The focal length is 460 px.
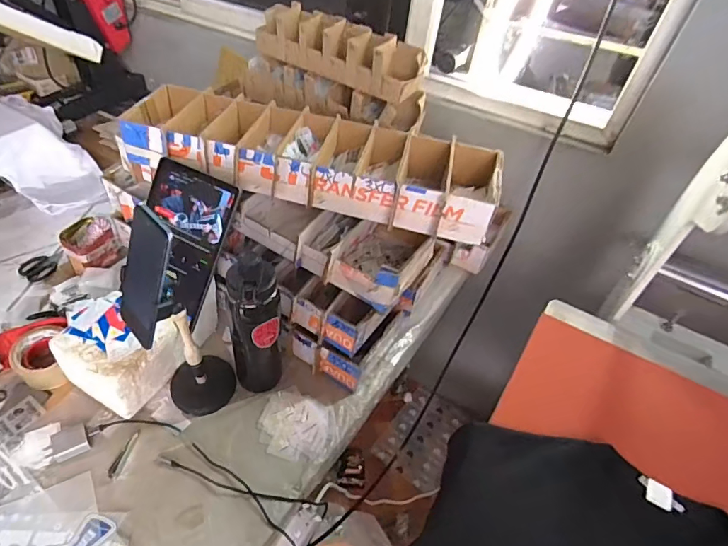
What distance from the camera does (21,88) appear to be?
1613mm

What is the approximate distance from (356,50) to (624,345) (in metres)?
0.69

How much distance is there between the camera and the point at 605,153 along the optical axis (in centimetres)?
97.6

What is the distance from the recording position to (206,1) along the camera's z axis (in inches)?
50.56

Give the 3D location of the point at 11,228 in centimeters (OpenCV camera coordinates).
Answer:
(-90.0, -11.5, 106.5)

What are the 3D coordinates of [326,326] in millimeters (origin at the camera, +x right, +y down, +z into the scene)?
(-65, 88, 743)

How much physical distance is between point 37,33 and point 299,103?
778 millimetres

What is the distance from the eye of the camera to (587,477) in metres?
0.62

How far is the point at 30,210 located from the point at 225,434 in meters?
0.88

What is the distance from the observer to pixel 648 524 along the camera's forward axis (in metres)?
0.60

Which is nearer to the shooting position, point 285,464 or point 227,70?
point 285,464

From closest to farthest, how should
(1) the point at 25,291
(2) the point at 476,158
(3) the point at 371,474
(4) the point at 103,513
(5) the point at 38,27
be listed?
(4) the point at 103,513 → (2) the point at 476,158 → (1) the point at 25,291 → (5) the point at 38,27 → (3) the point at 371,474

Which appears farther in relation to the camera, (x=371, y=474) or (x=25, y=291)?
(x=371, y=474)

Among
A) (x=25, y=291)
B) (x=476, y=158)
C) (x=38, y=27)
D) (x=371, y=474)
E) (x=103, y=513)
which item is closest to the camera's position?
(x=103, y=513)

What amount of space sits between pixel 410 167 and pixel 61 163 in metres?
1.02

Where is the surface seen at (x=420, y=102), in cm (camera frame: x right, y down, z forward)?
(10.2, -32.4, 88.8)

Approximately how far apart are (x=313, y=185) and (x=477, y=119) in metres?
0.51

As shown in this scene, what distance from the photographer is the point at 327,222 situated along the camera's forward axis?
2.589 ft

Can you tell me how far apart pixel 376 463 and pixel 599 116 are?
4.003ft

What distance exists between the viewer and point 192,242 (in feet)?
2.37

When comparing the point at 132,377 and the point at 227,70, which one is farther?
the point at 227,70

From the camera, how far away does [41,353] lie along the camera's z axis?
2.470ft

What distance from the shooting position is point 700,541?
58.7 cm
